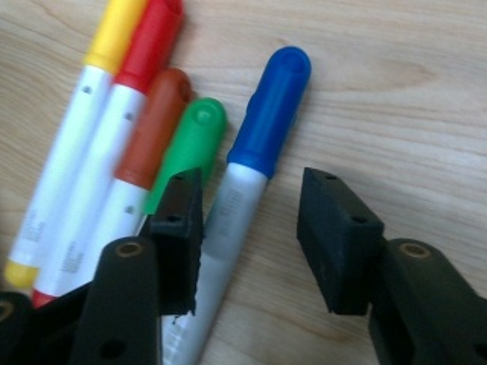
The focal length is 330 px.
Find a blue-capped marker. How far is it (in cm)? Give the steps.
Position in the image: (253, 155)
Opposite edges: (215, 199), (253, 215)
Apparent size = √((253 − 215)² + (215 − 199)²) = 41 px
Actual size ≈ 1.4 cm
Depth = focal length × actual size ÷ apparent size = 330 × 1.4 ÷ 41 = 11.3 cm
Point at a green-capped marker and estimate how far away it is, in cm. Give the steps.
Position in the image: (190, 152)
Opposite edges: (166, 150), (211, 168)
Apparent size = √((211 − 166)² + (168 − 150)²) = 48 px
Actual size ≈ 1.7 cm
Depth = focal length × actual size ÷ apparent size = 330 × 1.7 ÷ 48 = 11.7 cm
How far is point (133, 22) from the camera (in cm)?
13.5
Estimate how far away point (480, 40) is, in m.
0.11
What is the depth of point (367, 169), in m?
0.11
